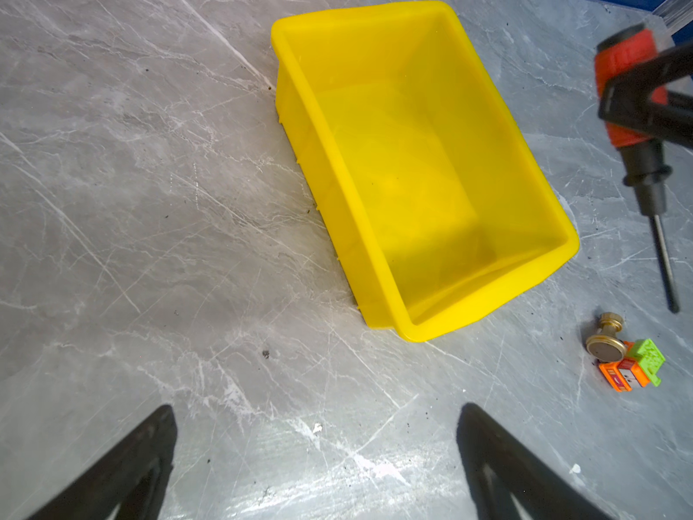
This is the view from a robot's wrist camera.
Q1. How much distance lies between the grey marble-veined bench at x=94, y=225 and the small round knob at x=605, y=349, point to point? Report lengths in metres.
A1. approx 0.474 metres

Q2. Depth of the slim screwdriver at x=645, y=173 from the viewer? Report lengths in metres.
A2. About 0.145 metres.

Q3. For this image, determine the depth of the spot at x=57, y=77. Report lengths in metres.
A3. Depth: 0.227 metres.

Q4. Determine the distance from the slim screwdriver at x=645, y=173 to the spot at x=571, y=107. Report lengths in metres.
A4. Approximately 0.365 metres.

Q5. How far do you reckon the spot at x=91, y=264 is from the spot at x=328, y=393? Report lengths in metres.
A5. Roughly 0.205 metres.

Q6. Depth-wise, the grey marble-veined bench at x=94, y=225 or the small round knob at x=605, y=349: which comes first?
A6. Going with the grey marble-veined bench.

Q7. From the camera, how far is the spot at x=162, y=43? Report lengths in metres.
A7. 0.263 metres or so.

